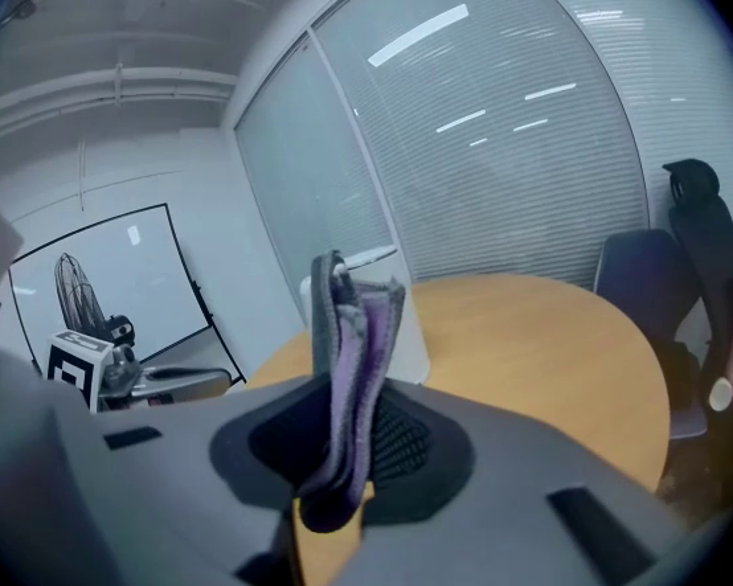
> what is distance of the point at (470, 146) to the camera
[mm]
613 mm
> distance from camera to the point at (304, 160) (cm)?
102.5 cm
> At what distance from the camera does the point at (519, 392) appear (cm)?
27.0 cm
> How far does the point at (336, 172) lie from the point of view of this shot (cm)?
95.8 cm
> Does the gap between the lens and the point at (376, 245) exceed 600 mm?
Yes
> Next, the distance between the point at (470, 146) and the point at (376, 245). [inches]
24.6 in
